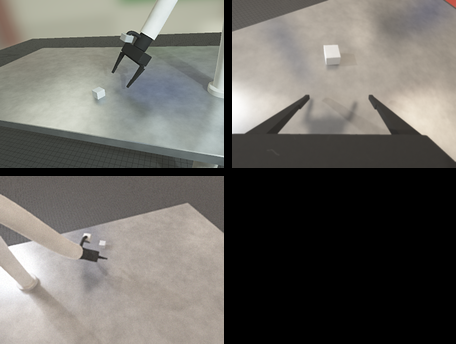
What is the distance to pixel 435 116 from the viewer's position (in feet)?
0.66

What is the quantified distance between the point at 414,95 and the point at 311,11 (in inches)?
14.66

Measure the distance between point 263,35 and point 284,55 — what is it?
0.07 metres

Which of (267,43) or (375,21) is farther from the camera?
(375,21)

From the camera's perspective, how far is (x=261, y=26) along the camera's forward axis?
0.20 metres

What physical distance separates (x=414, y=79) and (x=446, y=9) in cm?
53.4

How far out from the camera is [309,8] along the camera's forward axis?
24.7 cm

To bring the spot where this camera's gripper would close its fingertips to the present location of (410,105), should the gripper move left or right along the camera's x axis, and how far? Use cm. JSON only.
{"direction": "right", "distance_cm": 16.9}

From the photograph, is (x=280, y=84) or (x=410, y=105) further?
(x=410, y=105)

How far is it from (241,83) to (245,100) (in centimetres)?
3.5

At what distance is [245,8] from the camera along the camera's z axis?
3.617 feet

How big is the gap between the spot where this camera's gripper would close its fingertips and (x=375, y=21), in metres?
0.30

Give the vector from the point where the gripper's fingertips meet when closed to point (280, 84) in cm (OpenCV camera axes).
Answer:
(-11.7, -2.2, 1.7)

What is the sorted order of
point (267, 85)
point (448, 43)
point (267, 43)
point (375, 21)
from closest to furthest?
1. point (267, 85)
2. point (267, 43)
3. point (375, 21)
4. point (448, 43)

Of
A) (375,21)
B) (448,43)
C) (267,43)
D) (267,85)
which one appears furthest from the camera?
(448,43)

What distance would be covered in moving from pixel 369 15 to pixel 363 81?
255mm

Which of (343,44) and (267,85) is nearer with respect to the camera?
(267,85)

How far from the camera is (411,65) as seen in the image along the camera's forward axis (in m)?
0.24

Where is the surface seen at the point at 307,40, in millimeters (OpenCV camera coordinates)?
(-92, -111, 208)

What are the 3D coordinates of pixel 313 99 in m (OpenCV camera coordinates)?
(-0.061, 0.032, 0.163)

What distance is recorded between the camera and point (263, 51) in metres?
0.18

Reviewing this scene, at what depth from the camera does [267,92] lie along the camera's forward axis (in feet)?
0.50

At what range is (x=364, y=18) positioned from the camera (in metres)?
0.28

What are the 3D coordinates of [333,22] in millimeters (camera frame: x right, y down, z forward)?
(-31, -182, 245)

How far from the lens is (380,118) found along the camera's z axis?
0.17 m

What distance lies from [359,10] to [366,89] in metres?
0.29
